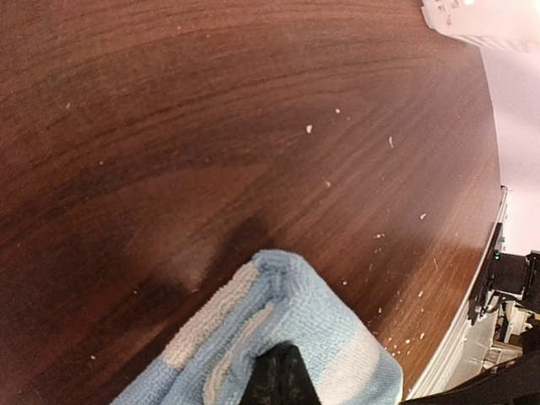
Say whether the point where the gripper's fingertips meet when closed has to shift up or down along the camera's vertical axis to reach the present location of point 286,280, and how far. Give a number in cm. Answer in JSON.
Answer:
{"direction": "up", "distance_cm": 3.0}

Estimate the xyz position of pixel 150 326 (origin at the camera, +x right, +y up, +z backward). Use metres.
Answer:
(-0.041, -0.037, -0.081)

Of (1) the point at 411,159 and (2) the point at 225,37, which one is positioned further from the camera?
(1) the point at 411,159

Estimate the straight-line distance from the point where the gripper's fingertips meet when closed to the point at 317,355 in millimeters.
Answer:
14

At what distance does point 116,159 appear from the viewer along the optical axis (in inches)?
2.83

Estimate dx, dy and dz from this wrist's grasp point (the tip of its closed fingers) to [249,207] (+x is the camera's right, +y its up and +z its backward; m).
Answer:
(-0.011, 0.054, -0.008)

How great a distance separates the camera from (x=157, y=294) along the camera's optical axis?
0.082 m

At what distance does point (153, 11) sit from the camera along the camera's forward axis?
0.071m

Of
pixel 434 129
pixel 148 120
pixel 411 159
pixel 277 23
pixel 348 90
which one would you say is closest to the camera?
pixel 148 120

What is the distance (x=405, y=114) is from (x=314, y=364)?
155 millimetres

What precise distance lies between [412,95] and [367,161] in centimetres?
7.7

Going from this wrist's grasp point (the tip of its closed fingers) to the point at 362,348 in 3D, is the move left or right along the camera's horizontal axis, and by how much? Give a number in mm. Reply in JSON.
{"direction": "right", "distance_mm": 36}

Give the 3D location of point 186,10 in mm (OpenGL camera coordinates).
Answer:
(-31, 69, -78)

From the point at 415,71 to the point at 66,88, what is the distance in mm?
209

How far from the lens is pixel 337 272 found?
0.438 feet

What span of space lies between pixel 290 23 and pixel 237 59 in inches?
1.40

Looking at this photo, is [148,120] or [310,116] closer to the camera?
[148,120]

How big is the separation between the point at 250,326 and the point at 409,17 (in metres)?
0.237

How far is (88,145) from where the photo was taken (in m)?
0.067

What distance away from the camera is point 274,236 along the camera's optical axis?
0.356ft

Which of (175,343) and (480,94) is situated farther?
(480,94)

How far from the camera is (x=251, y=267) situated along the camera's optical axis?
100 mm

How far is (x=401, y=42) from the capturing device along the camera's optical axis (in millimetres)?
162

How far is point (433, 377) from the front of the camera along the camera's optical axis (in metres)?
0.270

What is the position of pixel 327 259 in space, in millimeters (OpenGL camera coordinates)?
(23, -22, -128)

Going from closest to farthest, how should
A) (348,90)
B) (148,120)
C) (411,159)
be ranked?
(148,120) → (348,90) → (411,159)

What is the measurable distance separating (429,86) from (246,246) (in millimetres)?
194
